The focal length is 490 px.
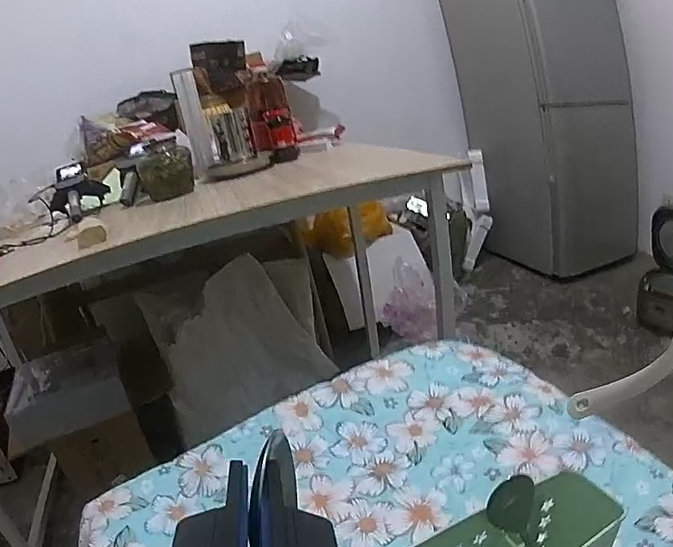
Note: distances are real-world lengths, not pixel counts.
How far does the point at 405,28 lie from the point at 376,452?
2.159 m

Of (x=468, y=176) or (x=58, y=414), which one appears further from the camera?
(x=468, y=176)

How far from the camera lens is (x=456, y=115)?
2.357 m

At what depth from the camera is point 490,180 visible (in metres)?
2.251

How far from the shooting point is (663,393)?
1228 mm

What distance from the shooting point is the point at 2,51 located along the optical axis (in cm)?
159.8

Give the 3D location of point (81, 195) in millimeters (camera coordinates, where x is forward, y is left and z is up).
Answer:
(1156, 653, 226)

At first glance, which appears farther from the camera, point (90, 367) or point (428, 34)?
point (428, 34)

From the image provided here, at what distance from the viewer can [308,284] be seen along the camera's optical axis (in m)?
1.485

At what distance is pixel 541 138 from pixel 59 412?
192.6 cm

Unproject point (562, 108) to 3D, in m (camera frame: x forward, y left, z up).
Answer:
(1.758, -0.917, 0.682)

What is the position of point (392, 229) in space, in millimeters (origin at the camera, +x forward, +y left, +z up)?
(1994, -231, 180)

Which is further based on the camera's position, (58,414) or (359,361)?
(359,361)

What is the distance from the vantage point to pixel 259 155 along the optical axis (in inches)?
47.72

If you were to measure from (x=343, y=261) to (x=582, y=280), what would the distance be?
110.3cm

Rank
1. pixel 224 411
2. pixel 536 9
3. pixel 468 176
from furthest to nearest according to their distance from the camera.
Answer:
pixel 468 176 → pixel 536 9 → pixel 224 411

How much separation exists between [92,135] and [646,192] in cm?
240.0

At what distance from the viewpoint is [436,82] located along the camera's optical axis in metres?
2.273

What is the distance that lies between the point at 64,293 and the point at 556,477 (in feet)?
5.719

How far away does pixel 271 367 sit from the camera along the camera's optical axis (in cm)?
141.2

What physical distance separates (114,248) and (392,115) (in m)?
1.771

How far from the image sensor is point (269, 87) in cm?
126.1

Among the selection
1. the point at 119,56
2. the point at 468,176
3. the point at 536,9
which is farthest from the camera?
the point at 468,176
